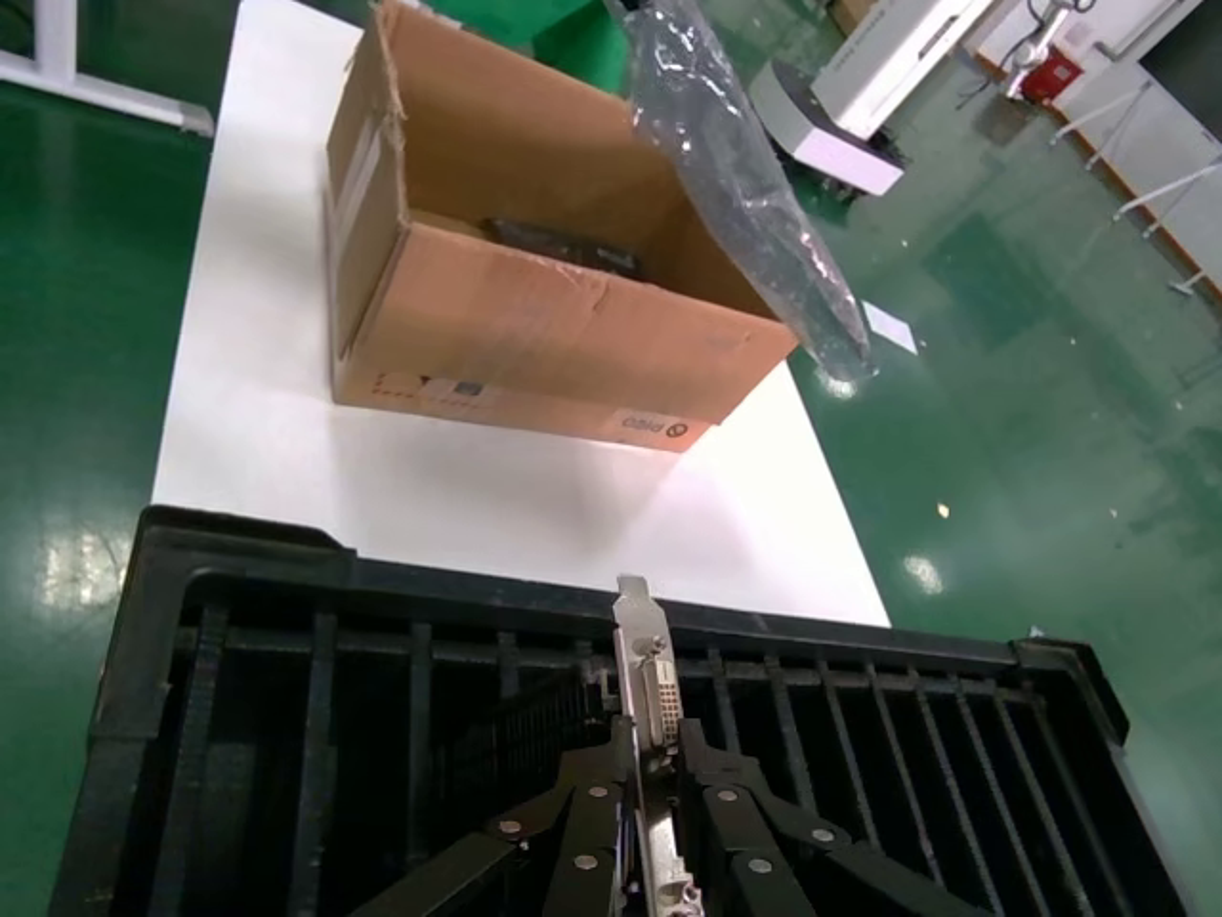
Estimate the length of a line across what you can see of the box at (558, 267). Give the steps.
Real size ≈ 28.4 cm
Opposite edges: (535, 429), (584, 86)
Size in the image = √((584 − 535)² + (429 − 86)²) = 346 px
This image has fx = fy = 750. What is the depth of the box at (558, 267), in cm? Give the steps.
Depth = focal length × real size ÷ size in the image = 750 × 28.4 ÷ 346 = 61.6 cm
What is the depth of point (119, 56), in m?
1.56
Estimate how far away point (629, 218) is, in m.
0.72
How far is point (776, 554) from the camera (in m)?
0.66
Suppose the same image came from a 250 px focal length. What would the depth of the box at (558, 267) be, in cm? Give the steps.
Depth = focal length × real size ÷ size in the image = 250 × 28.4 ÷ 346 = 20.5 cm
